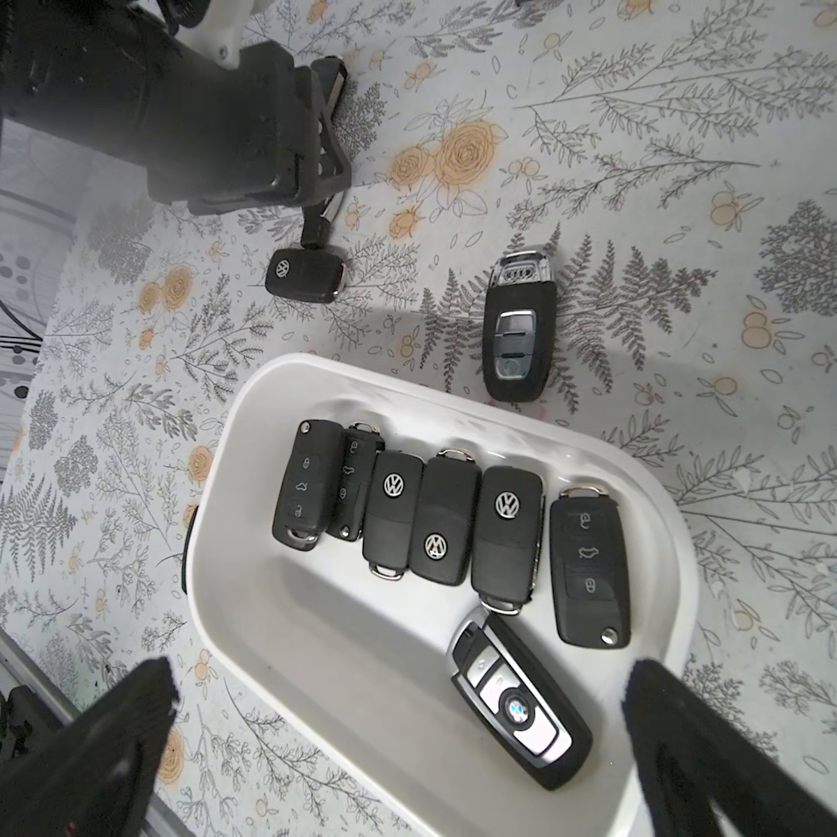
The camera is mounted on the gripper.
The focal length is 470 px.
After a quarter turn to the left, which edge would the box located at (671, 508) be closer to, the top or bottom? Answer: top
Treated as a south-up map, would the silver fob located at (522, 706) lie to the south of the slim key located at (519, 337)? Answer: no
